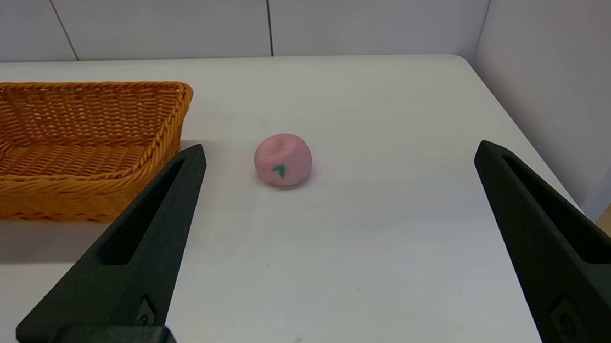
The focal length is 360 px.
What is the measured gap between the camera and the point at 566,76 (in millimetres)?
411

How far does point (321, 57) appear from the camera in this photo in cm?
64.4

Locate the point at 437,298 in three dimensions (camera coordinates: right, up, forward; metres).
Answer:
(0.099, -0.095, 0.264)

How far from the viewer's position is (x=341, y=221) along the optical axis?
0.329m

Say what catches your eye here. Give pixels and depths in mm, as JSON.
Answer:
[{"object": "peach", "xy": [283, 159], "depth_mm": 350}]

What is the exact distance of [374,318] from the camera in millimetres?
254

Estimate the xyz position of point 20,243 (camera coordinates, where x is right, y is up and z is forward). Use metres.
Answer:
(-0.260, -0.065, 0.323)

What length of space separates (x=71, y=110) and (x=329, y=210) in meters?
0.340

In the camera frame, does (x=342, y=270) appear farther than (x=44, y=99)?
No

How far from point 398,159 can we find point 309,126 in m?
0.126

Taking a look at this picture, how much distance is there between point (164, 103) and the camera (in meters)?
0.418

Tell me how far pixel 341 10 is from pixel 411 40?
13.7cm

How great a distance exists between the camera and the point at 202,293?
0.275 m

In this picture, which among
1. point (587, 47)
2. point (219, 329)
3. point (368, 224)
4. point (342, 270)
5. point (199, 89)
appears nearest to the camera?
point (219, 329)

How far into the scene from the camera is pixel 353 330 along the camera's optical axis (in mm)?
247

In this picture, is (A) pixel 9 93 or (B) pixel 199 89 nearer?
(A) pixel 9 93

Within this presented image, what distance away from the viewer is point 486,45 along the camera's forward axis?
1.962 feet

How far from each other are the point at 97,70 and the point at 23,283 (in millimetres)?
464
